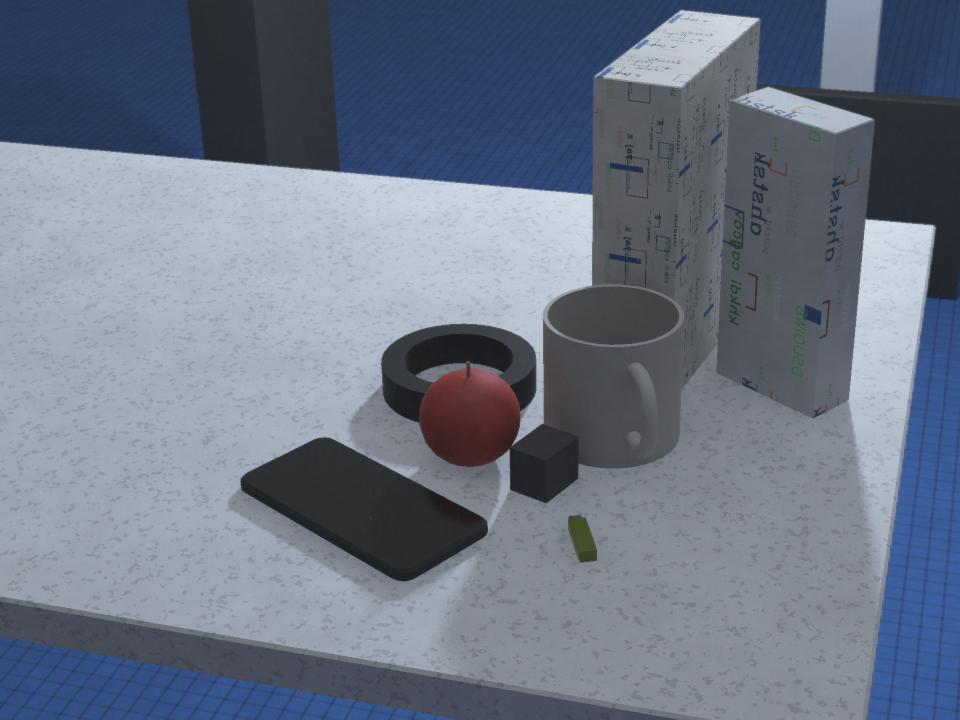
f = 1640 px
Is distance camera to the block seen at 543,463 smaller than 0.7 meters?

No.

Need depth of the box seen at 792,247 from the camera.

About 1.07 meters.

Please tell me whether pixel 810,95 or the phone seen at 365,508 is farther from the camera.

Pixel 810,95.

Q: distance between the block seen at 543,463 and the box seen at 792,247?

About 0.22 meters.

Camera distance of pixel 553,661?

About 0.88 meters.

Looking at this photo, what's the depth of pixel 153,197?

About 1.48 meters.

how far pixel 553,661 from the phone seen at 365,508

About 0.18 meters.

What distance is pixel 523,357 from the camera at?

About 1.14 meters.

